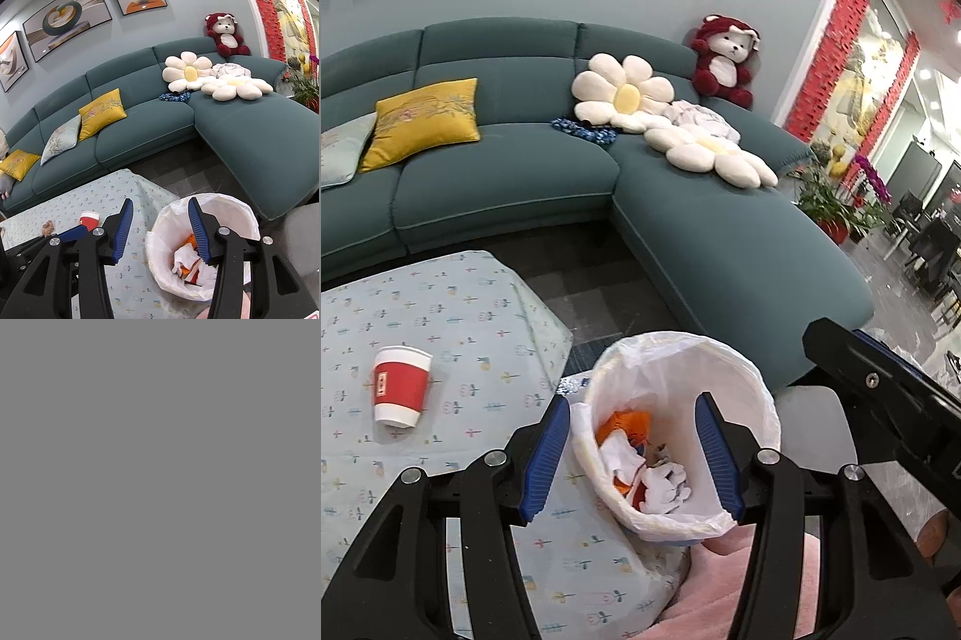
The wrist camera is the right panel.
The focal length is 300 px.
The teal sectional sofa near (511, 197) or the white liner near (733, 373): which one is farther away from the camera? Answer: the teal sectional sofa
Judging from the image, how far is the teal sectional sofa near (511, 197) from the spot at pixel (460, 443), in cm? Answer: approximately 69.3 cm
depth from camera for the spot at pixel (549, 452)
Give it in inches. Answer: approximately 3.6 in
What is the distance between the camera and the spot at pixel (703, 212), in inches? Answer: approximately 29.7 in
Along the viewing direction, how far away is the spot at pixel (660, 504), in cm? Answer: approximately 40.7 cm
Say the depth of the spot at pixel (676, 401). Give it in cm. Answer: approximately 48.3 cm
